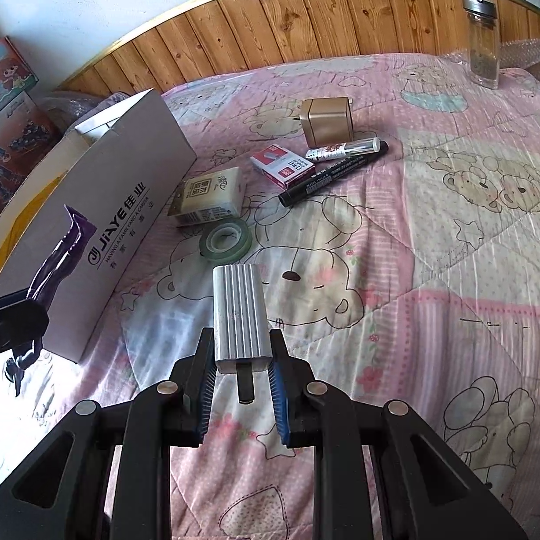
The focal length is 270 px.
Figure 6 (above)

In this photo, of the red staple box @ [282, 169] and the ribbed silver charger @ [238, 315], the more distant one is the red staple box.
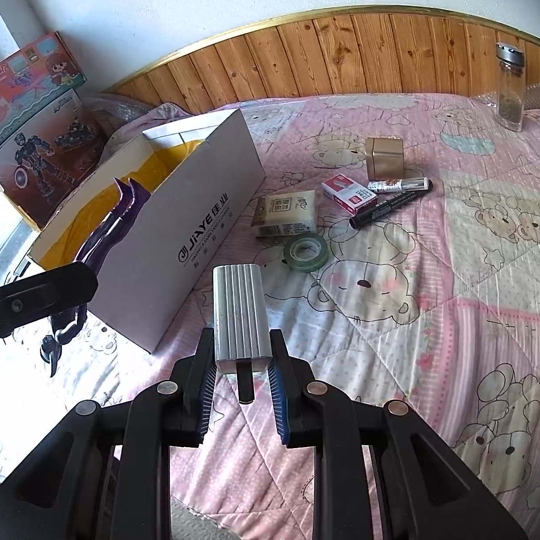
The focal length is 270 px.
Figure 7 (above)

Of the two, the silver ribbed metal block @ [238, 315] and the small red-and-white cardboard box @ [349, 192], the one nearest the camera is the silver ribbed metal block.
